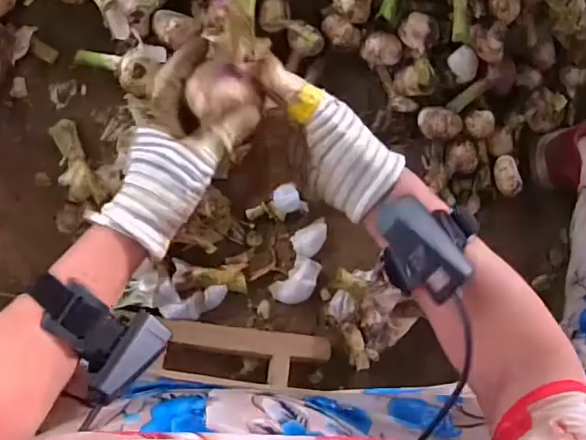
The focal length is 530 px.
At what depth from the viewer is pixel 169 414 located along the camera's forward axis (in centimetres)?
33.4

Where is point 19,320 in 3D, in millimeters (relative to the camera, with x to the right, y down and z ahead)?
(-163, 65, 290)

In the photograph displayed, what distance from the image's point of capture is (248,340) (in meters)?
0.648

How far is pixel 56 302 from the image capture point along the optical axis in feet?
0.996

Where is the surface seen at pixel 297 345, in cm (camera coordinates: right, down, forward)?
(1.1, 15.4, 64.7)

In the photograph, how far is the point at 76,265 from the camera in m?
0.317

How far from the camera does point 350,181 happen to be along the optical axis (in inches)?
14.69

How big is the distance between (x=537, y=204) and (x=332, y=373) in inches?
14.11

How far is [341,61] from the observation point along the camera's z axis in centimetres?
61.8

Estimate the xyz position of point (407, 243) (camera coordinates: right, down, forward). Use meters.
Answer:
(0.074, 0.016, 0.335)

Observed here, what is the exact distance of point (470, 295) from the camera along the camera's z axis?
33.3cm

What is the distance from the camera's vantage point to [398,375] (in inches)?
26.09

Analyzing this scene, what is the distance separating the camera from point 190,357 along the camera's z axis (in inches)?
25.04
